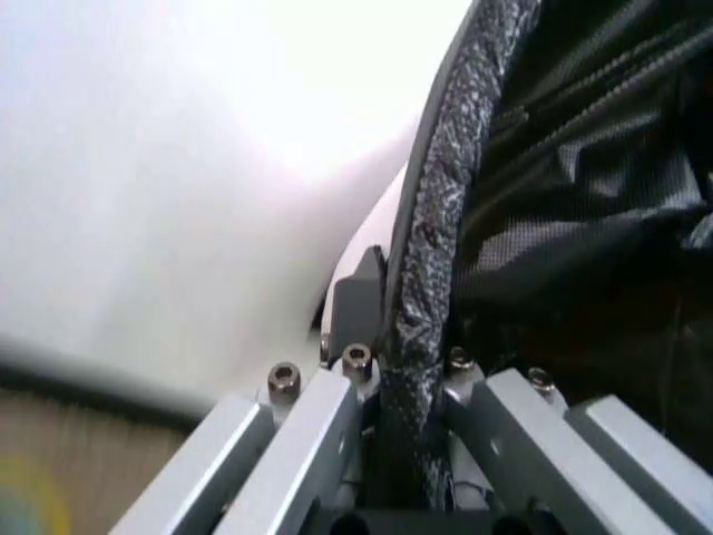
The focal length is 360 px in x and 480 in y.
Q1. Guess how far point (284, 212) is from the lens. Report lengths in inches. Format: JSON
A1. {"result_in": 15.2}

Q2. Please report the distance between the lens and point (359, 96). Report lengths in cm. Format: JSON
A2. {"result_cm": 35.8}

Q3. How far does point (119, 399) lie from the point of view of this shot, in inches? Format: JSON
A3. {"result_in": 16.4}

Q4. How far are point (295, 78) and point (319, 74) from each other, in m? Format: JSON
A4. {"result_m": 0.022}

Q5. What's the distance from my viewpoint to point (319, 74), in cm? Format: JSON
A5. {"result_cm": 33.4}

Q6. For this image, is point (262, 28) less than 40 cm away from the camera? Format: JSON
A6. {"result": true}

